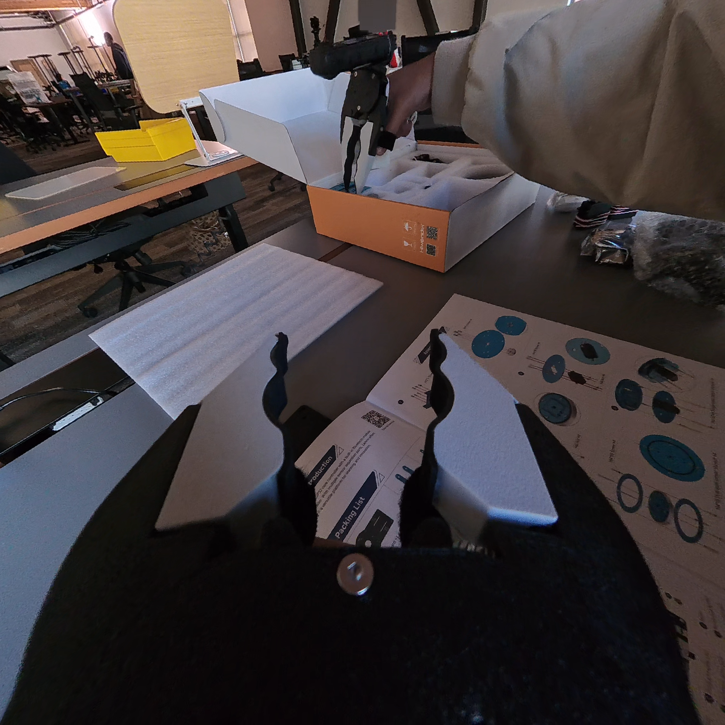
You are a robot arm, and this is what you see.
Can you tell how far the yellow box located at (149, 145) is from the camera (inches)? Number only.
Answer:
44.3
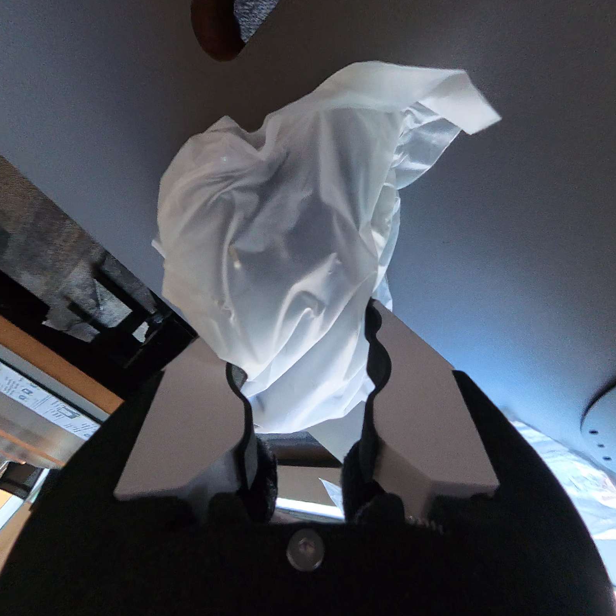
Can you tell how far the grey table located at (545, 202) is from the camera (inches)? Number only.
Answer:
4.6
